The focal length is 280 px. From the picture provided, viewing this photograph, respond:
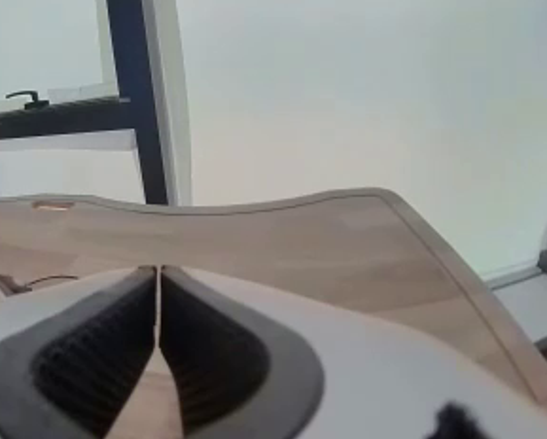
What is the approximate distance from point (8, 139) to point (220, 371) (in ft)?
3.943

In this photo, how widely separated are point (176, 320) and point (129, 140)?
87.9cm

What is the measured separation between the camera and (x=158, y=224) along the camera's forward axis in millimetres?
465

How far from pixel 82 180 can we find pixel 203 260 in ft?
2.562

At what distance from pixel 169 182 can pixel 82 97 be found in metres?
0.436

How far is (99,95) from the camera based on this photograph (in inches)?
29.58

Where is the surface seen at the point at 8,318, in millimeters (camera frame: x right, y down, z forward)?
(-68, 34, 59)

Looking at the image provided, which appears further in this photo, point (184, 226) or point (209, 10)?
point (209, 10)

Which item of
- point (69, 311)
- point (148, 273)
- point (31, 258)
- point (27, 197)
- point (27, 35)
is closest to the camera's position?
point (69, 311)

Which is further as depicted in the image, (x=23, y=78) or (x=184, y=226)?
(x=23, y=78)

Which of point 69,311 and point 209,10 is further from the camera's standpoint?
point 209,10

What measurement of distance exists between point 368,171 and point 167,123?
657mm

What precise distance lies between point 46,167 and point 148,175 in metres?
0.476

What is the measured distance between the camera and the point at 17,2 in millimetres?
526

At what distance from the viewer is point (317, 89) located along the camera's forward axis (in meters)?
0.831

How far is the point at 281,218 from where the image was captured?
494 millimetres

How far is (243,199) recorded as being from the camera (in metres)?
0.982

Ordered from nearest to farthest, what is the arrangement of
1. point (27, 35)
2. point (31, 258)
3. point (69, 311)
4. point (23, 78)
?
point (69, 311) → point (31, 258) → point (27, 35) → point (23, 78)

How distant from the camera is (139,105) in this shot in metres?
0.696

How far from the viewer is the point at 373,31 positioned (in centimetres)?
76.4

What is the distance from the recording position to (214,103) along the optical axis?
81.7 centimetres

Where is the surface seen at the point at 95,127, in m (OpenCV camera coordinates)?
(-0.553, -0.273, 0.751)

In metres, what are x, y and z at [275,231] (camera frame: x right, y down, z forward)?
(0.003, 0.018, 0.461)
